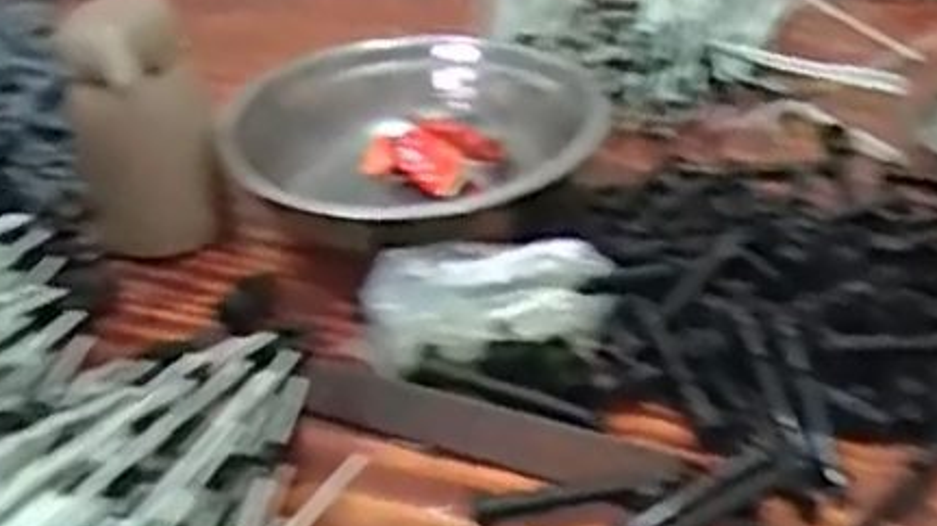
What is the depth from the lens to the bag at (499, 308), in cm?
63.8
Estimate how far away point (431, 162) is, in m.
0.785
